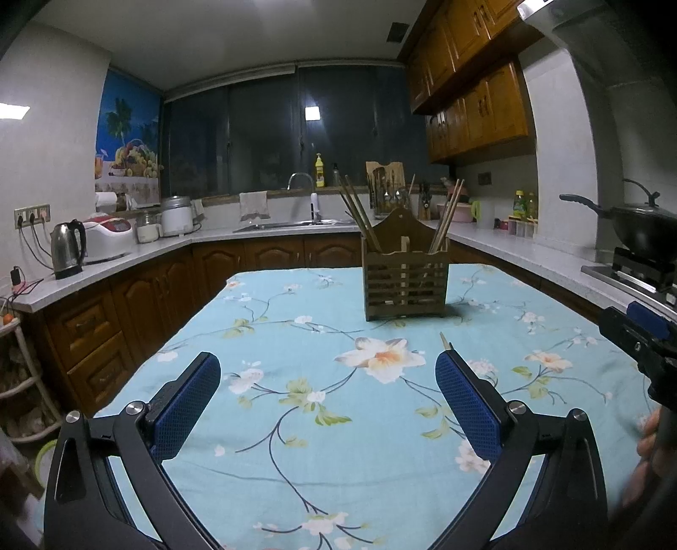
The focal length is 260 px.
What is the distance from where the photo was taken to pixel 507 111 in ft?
2.567

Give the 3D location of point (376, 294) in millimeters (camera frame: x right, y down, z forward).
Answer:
(84, 27, 425)

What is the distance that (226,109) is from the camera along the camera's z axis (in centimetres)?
188.2

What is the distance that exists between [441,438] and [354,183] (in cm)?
201.9

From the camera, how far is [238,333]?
40.5 centimetres

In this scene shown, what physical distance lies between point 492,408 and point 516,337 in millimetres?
365

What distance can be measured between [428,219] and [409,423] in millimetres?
1770

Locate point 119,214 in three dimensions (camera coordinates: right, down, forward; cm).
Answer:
(-142.0, -43.6, 134.2)

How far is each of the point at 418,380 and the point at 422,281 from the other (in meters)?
0.188

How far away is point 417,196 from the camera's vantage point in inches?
71.26

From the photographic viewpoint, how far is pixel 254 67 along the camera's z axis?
1.708m

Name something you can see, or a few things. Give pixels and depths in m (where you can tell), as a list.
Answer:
- sink (296,224)
- rice cooker (108,239): 0.876 m
- flowered blue tablecloth (296,339): 0.384 m
- kettle (68,250)
- grey counter (135,255): 1.024 m
- slatted wooden utensil holder (404,281): 0.415 m

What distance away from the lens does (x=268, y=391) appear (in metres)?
0.268

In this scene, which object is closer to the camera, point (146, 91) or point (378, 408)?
point (378, 408)

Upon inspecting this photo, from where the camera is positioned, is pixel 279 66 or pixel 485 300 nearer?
pixel 485 300

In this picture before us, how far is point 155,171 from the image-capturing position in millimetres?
1897

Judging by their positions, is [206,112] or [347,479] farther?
[206,112]

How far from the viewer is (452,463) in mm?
156
